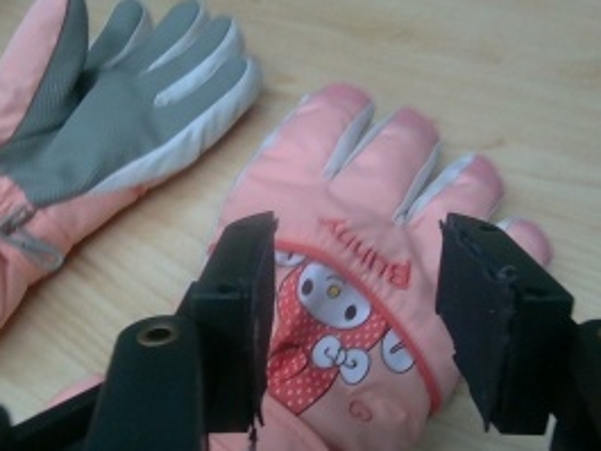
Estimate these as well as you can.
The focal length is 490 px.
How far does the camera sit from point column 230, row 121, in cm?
24.2 cm
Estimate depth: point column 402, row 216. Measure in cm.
16.8 cm
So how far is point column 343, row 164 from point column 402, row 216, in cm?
3.1 cm
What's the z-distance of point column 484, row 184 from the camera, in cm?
17.3 cm
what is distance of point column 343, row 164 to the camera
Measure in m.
0.183 m
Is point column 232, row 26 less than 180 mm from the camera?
no
